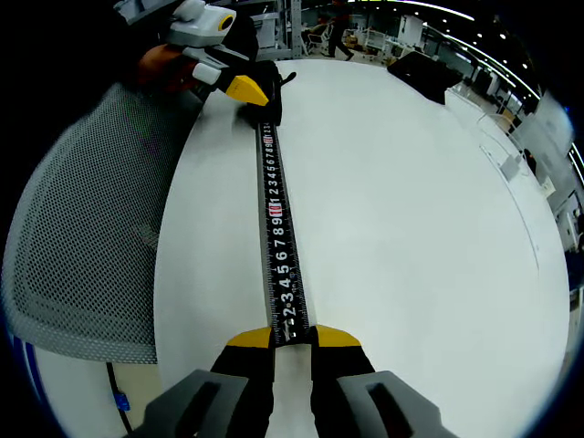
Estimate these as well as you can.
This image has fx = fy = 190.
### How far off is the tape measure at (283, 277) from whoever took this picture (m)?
approximately 0.125 metres

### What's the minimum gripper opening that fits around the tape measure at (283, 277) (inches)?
approximately 0.9 inches

